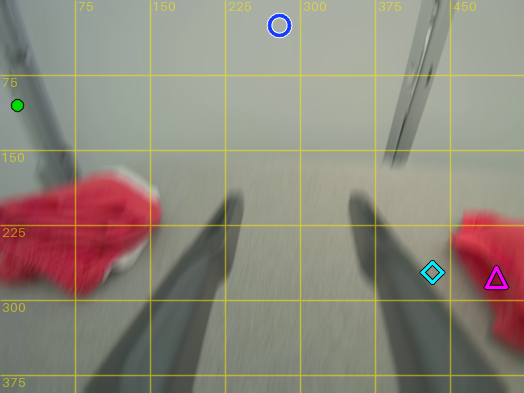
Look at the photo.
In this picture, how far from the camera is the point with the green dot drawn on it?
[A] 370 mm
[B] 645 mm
[B]
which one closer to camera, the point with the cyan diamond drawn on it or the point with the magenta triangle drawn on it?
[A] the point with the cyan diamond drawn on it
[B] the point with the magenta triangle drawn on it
[B]
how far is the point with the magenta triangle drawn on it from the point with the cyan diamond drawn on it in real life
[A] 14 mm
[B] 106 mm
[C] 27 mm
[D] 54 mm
[D]
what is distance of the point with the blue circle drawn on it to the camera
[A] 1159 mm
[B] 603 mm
[B]
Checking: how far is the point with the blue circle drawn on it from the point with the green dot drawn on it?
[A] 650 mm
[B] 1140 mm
[A]
